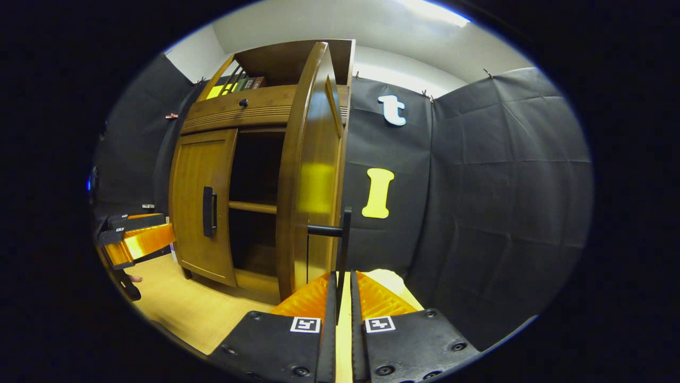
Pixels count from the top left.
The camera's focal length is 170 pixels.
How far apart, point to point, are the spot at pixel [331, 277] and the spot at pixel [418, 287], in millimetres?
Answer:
About 1156 millimetres apart.
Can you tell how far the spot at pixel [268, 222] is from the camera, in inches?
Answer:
28.3 inches.
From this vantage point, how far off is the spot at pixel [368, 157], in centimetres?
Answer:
Somewhere near 99.8 centimetres.
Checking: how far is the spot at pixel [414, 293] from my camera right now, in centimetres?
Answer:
I'd estimate 93.8 centimetres.
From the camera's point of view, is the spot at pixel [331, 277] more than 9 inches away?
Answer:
No.
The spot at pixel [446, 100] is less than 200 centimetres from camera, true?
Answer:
Yes.
